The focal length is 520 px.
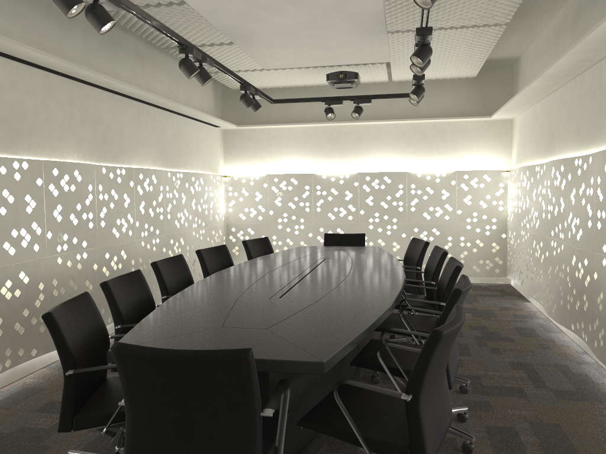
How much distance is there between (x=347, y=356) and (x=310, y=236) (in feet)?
13.6

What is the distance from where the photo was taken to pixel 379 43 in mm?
3479

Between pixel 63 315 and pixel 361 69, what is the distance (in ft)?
14.7

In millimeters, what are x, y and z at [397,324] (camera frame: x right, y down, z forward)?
(560, 577, 3092)

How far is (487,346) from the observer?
3.93 metres

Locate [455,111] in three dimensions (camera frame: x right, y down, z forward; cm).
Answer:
(190, -143, 650)

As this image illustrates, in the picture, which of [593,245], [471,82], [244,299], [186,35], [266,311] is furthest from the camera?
[471,82]

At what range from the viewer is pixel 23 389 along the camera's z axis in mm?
3176

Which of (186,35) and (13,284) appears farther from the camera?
(186,35)

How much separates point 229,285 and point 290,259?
3.77 ft

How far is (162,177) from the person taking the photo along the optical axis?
204 inches

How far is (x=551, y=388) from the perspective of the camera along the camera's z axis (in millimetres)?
3101

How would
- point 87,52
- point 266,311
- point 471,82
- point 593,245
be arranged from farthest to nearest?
point 471,82, point 87,52, point 593,245, point 266,311

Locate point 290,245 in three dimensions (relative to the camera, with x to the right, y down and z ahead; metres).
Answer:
(-0.17, 0.24, 6.88)

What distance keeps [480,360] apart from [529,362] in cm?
31

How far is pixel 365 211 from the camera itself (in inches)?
262

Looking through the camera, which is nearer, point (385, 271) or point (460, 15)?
point (385, 271)

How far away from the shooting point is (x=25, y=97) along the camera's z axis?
3.41m

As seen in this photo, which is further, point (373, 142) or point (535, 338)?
point (373, 142)

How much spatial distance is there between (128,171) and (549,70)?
3.45 meters

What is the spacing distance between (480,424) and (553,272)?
2.21 m

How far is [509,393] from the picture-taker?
3029mm

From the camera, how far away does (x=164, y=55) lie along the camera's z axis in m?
5.37
